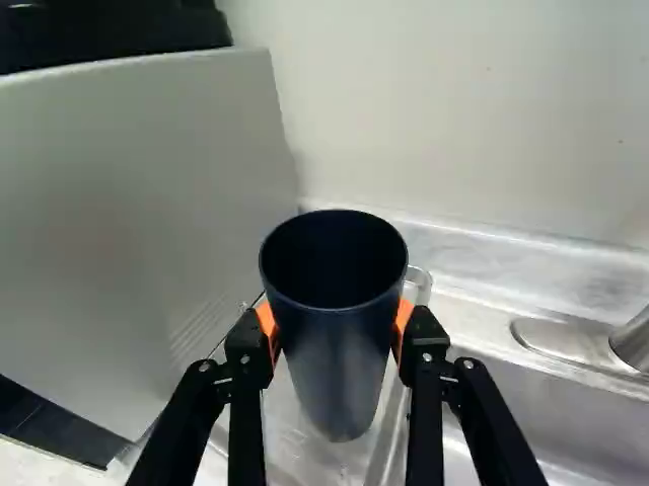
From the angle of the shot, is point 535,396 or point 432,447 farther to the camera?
point 535,396

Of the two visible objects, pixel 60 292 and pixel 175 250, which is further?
pixel 175 250

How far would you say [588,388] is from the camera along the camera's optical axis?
278 mm

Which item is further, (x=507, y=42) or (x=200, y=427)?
(x=507, y=42)

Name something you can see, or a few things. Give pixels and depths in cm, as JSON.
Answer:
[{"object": "tray", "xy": [294, 450], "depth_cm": 24.6}]

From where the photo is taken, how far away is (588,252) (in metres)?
0.314

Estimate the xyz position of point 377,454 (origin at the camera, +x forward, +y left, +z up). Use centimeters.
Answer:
(22.6, -4.1, -18.9)

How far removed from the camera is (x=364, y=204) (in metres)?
0.434

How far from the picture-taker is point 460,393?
0.112m

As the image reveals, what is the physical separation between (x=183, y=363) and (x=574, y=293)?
524 mm

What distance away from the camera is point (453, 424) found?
0.256 meters

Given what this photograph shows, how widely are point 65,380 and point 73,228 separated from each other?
113 mm

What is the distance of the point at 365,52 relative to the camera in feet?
0.988

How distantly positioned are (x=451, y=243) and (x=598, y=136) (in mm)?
200

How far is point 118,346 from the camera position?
20.2 centimetres

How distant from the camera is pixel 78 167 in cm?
15.7

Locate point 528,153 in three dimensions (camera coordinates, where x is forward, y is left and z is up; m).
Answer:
(0.295, -0.240, 0.123)

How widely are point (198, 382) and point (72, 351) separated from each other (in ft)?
0.471
